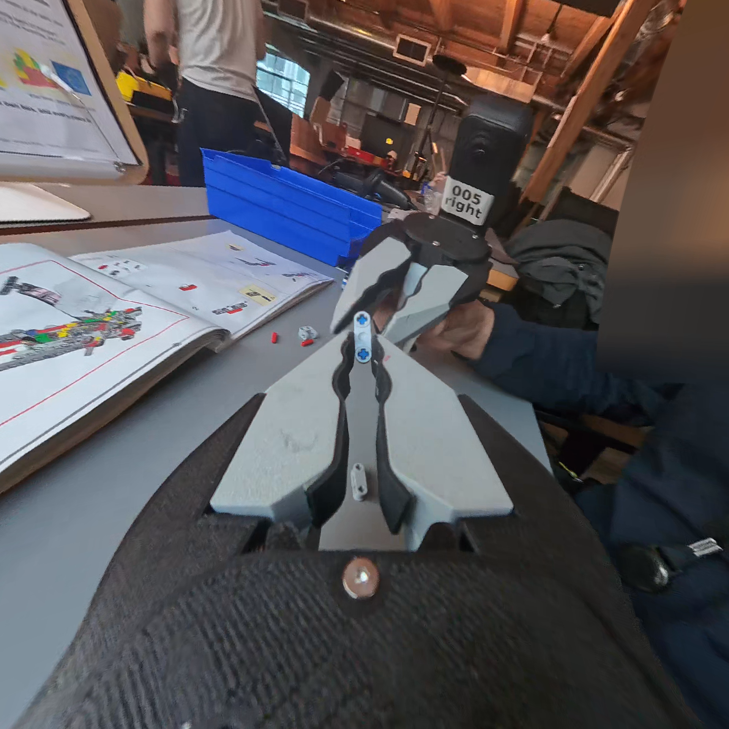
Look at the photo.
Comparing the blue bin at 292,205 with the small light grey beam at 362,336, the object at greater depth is the blue bin.
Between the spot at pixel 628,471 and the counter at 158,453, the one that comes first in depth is the counter at 158,453.
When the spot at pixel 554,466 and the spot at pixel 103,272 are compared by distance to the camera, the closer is the spot at pixel 103,272.
